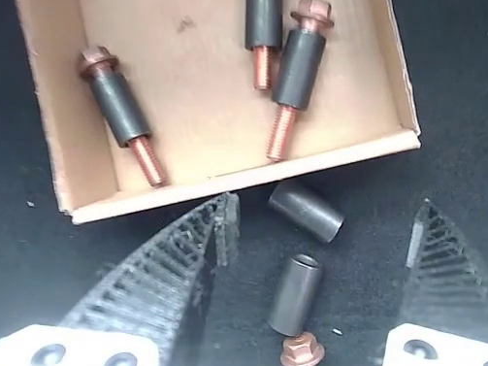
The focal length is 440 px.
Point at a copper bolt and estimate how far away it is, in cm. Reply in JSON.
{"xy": [303, 352], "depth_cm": 20.1}
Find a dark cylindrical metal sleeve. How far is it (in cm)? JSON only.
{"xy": [299, 282], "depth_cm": 20.3}
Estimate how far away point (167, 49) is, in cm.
22.9
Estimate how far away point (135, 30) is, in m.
0.23
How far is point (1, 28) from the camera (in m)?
0.25
